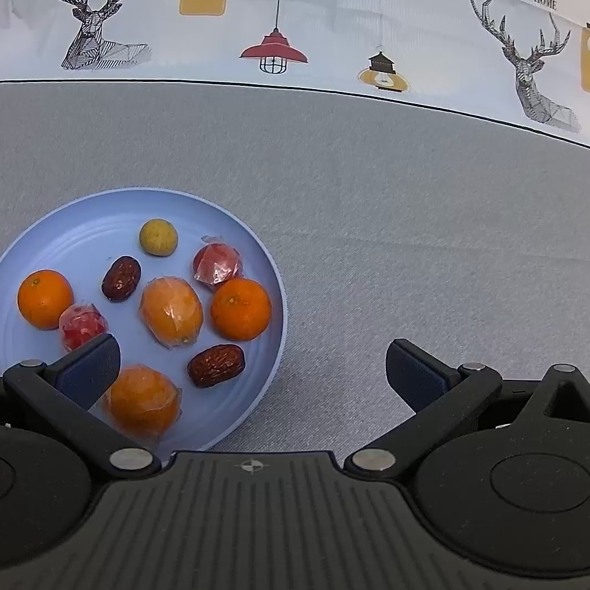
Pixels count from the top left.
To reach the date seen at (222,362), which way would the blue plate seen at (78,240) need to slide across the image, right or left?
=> Right.
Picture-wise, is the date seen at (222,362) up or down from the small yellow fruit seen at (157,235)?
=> Down.
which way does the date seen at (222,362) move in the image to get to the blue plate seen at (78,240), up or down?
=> Up.
